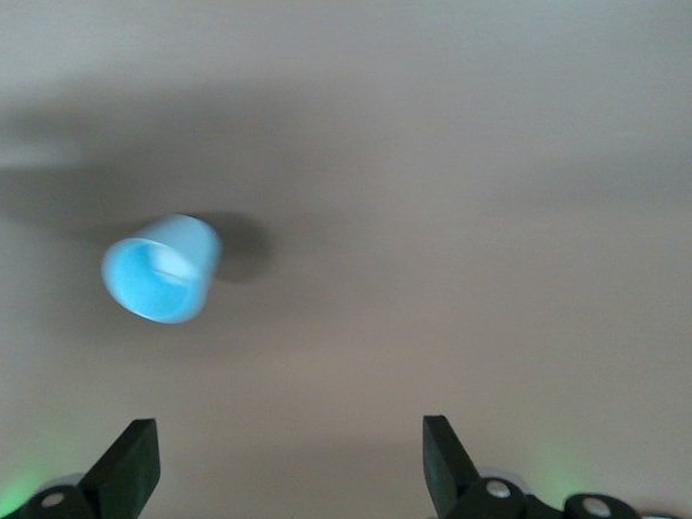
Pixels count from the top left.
displacement to the cup, fingertip origin, gripper axes
A rough figure will do.
Left by 5 in, then up by 1 in, then forward by 9 in.
